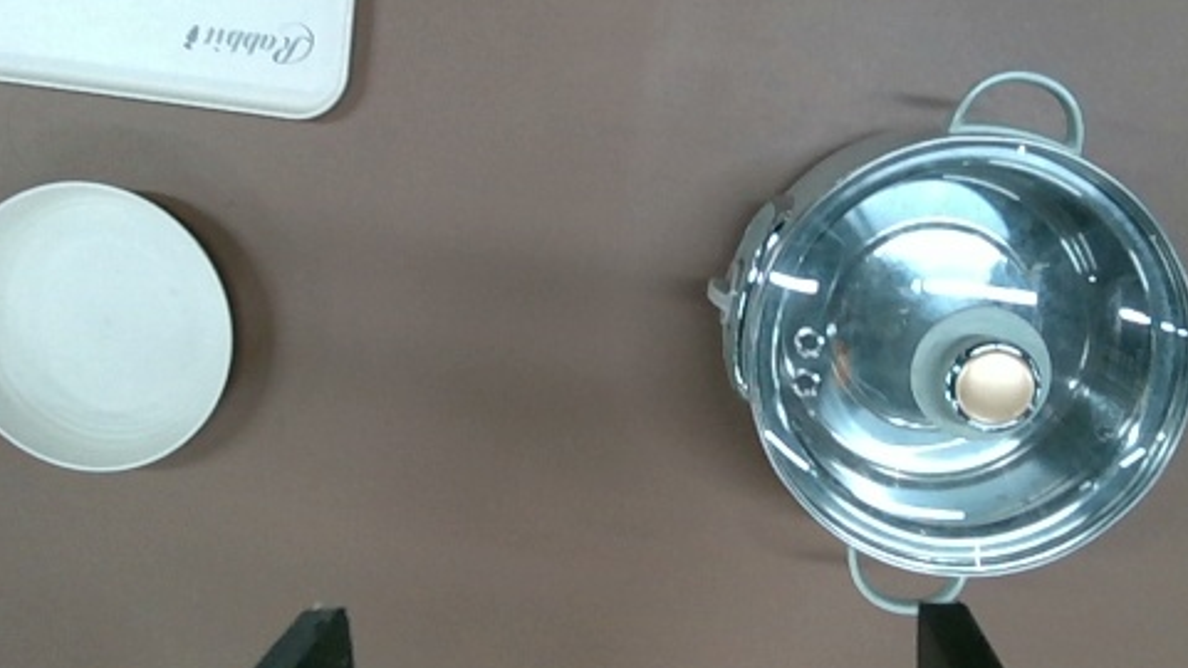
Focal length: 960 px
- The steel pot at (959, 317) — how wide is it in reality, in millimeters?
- about 242 millimeters
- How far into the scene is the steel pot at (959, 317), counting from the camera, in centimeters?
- about 48 centimeters
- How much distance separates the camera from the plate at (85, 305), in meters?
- about 0.66 meters
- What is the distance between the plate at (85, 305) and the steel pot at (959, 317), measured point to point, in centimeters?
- about 59 centimeters
